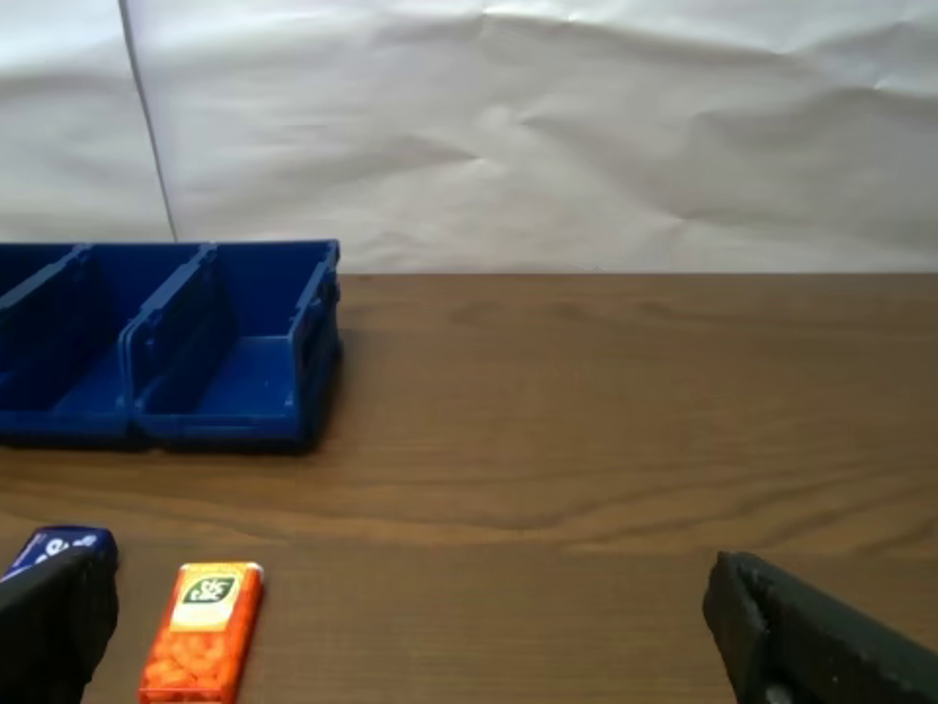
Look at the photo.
If the robot turns its camera a little to the left, does the tray seen at (233, 382) move toward the middle of the view? Answer in JSON. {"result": "yes"}
Would the orange pack seen at (202, 605) survive a crop that discards everything to the left of the gripper? Answer in JSON. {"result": "no"}
